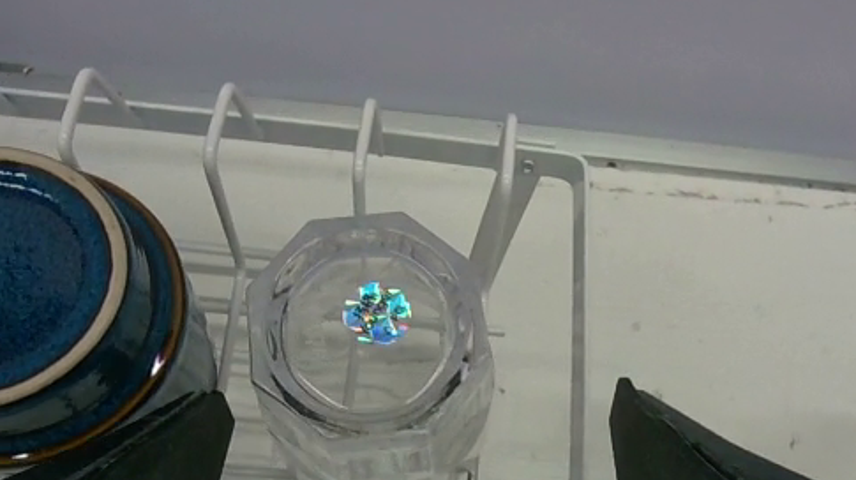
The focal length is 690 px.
Query: You're trying to reach the dark blue mug near (0, 302). Move left or right?
Result: My answer: left.
